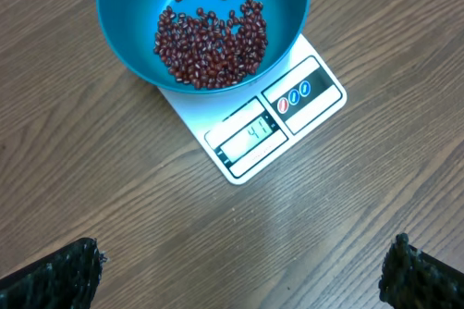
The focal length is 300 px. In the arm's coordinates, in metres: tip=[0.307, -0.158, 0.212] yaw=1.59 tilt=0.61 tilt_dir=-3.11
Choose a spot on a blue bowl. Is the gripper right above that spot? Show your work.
Blue bowl: pixel (133, 2)
Going straight down, the gripper lands at: (247, 215)
Error right in the picture ≈ -0.105 m
Error up in the picture ≈ 0.193 m
Picture right, in the arm's axes = (cos(yaw), sin(yaw)) = (cos(1.59), sin(1.59)) = (-0.019, 1.000)
Picture up, in the arm's axes = (-sin(yaw), cos(yaw)) = (-1.000, -0.019)
Move = error right × picture right + error up × picture up = -0.105 × (-0.019, 1.000) + 0.193 × (-1.000, -0.019) = (-0.191, -0.109) m
Target = tip + move = (0.307, -0.158) + (-0.191, -0.109) = (0.116, -0.267) m
Length of the move = √((-0.191)² + (-0.109)²) = 0.220 m
Lined up (within 0.02 m)? 0.220 ≥ 0.02, so no
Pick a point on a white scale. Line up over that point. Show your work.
White scale: pixel (249, 121)
Going straight down, the gripper lands at: (247, 215)
Error right in the picture ≈ 0.001 m
Error up in the picture ≈ 0.094 m
Picture right, in the arm's axes = (cos(yaw), sin(yaw)) = (cos(1.59), sin(1.59)) = (-0.019, 1.000)
Picture up, in the arm's axes = (-sin(yaw), cos(yaw)) = (-1.000, -0.019)
Move = error right × picture right + error up × picture up = 0.001 × (-0.019, 1.000) + 0.094 × (-1.000, -0.019) = (-0.094, -0.001) m
Target = tip + move = (0.307, -0.158) + (-0.094, -0.001) = (0.213, -0.159) m
Length of the move = √((-0.094)² + (-0.001)²) = 0.094 m
Already lined up (within 0.02 m)? 0.094 ≥ 0.02, so no
